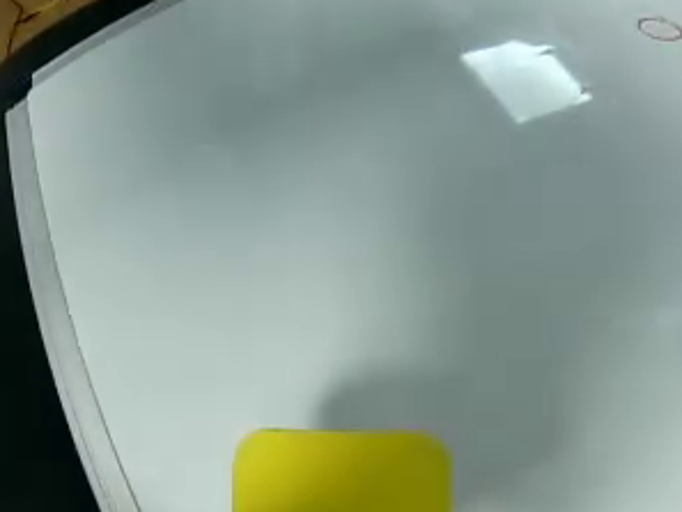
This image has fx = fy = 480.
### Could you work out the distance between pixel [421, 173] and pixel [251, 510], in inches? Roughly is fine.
6 in or so.

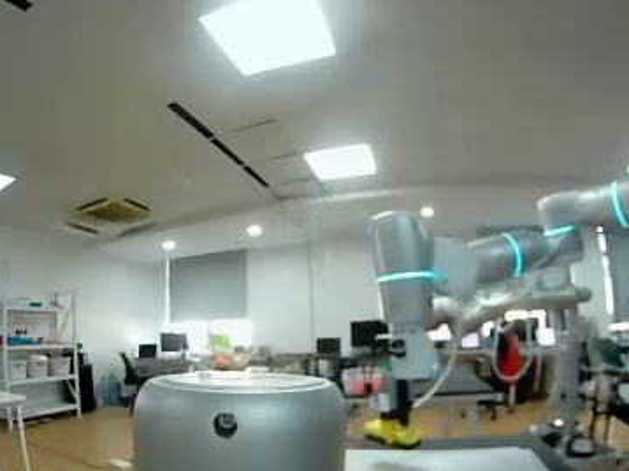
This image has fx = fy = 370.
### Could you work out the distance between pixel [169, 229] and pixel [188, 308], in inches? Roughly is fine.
55 in or so.

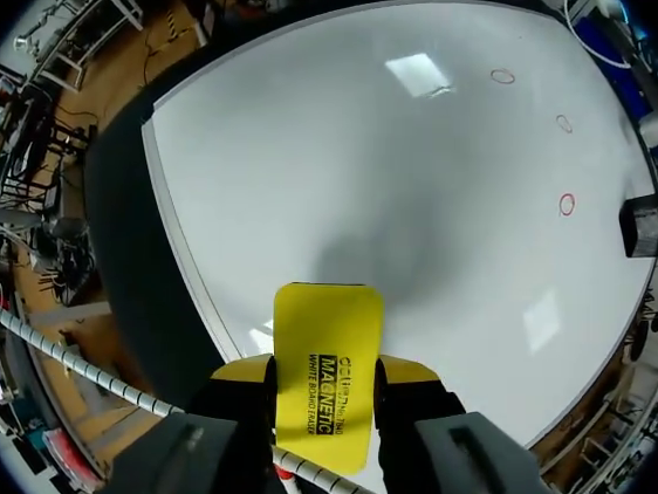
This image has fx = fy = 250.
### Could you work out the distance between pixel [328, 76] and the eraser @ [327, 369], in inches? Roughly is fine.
9 in or so.

